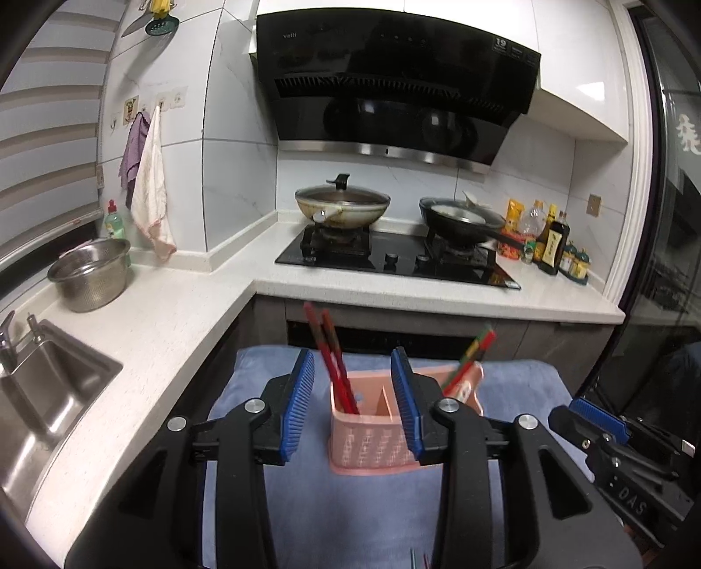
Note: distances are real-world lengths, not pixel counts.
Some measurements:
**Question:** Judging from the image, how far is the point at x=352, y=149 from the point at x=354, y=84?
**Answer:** around 29.5 cm

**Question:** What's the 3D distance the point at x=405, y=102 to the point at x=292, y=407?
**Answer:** around 101.2 cm

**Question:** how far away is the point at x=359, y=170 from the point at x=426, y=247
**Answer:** around 43.8 cm

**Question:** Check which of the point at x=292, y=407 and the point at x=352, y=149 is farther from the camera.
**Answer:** the point at x=352, y=149

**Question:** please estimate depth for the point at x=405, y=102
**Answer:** around 79.0 cm

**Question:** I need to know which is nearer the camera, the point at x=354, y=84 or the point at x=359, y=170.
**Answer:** the point at x=354, y=84

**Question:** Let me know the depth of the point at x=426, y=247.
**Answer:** around 98.1 cm

